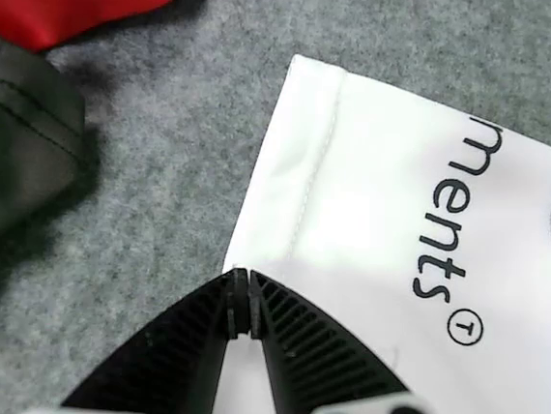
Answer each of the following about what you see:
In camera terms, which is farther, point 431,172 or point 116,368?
point 431,172

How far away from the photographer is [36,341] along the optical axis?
0.459ft

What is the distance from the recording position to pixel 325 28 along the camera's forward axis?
15.8 cm

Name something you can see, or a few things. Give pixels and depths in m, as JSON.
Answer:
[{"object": "white shirt", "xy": [383, 224], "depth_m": 0.146}, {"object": "red shirt", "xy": [64, 7], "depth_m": 0.136}]

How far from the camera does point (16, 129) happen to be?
0.392ft

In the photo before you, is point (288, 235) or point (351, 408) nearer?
point (351, 408)

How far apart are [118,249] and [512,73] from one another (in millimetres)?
153

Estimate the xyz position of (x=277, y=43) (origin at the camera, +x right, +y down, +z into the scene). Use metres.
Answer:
(0.001, -0.058, 0.156)

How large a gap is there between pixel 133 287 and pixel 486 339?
0.12m

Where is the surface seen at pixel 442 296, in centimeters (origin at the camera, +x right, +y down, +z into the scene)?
(5.4, 2.9, 14.5)

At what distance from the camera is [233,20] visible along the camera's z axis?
15.5cm

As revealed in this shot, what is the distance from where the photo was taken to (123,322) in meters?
0.14

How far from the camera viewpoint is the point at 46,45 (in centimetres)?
14.6

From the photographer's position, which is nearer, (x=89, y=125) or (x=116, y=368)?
(x=116, y=368)

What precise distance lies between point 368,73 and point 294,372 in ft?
0.36

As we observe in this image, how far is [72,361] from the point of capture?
14.0 centimetres

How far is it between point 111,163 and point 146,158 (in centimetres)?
1.2

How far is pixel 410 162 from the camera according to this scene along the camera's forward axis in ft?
0.49
